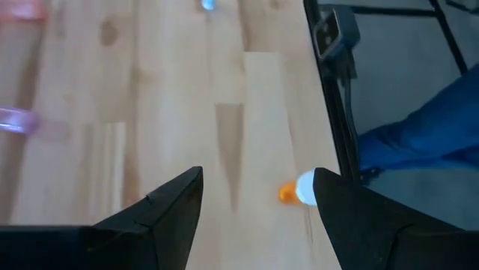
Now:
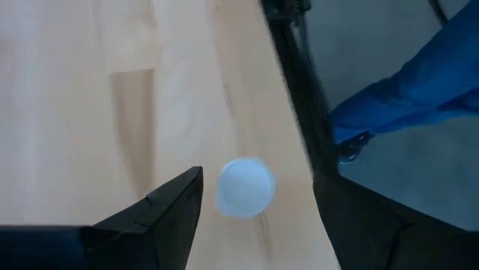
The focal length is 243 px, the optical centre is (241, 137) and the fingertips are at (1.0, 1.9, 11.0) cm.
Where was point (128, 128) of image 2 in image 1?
[225, 145]
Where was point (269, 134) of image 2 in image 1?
[316, 156]
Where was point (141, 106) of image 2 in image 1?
[234, 129]
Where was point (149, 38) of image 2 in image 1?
[240, 81]
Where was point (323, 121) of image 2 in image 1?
[354, 151]
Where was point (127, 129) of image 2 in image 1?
[225, 145]
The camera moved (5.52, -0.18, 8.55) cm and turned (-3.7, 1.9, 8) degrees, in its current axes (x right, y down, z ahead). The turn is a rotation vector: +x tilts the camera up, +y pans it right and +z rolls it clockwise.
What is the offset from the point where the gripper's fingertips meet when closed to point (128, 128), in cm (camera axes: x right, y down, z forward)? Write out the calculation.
Same point in image 1: (225, 145)
Lens distortion: small
Without the rotation = (225, 145) rotated by (3.7, -1.9, -8) degrees = (217, 132)
Shift in x = 217 - 128 = 89 px
Pixels from centre = 217 - 241 = -24 px
Depth = (focal length × move right - pixels from centre × move ahead) / shift = (243 × 5.52 - (-24) × 8.55) / 89 = (1341.36 - (-205.2)) / 89 = 1546.56 / 89 = 17.4 cm
Right of the camera = (x - centre x) × depth / focal length = (128 - 241) × 17.4 / 243 = -8.1 cm
Down from the camera = (y - centre y) × depth / focal length = (128 - 137) × 17.4 / 243 = -0.6 cm
From the fingertips = (right, down, depth) - fingertips = (-8.1, -0.6, 17.4) - (1.0, 1.9, 11.0) = (-9.1, -2.5, 6.4) cm
Between the fingers? no
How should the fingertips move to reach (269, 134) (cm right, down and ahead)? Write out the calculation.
Same point in image 1: (316, 156)
Lens distortion: small
Without the rotation = (316, 156) rotated by (3.7, -1.9, -8) degrees = (308, 130)
Shift in x = 308 - 269 = 39 px
Pixels from centre = 308 - 241 = 67 px
Depth = (focal length × move right - pixels from centre × move ahead) / shift = (243 × 5.52 - 67 × 8.55) / 39 = (1341.36 - 572.85) / 39 = 768.51 / 39 = 19.7 cm
Right of the camera = (x - centre x) × depth / focal length = (269 - 241) × 19.7 / 243 = 2.3 cm
Down from the camera = (y - centre y) × depth / focal length = (134 - 137) × 19.7 / 243 = -0.2 cm
From the fingertips = (right, down, depth) - fingertips = (2.3, -0.2, 19.7) - (1.0, 1.9, 11.0) = (1.3, -2.1, 8.7) cm
Between the fingers? no
